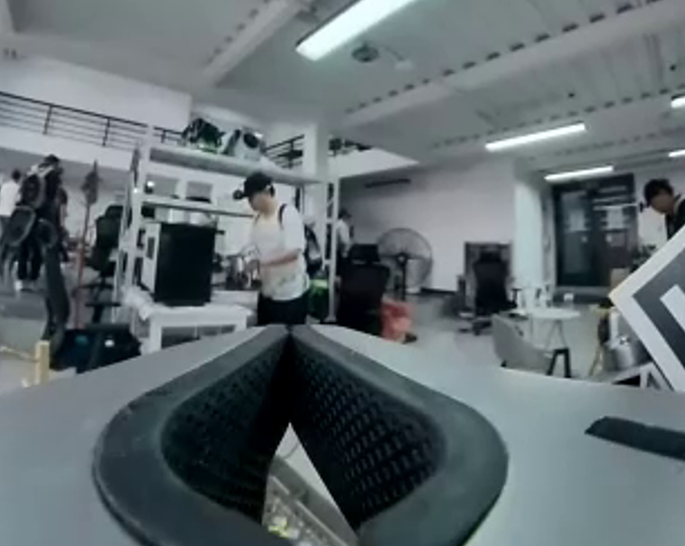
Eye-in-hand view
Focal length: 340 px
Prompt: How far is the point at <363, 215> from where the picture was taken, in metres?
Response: Around 6.587 metres.

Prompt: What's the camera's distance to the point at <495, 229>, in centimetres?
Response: Around 569.6 centimetres.

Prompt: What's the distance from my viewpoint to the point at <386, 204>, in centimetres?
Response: Around 638.5 centimetres.

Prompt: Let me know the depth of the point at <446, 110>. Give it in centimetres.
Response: Around 378.4 centimetres.

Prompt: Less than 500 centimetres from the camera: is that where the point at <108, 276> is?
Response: Yes.

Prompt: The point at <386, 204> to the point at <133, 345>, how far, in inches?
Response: Around 208.5 inches.

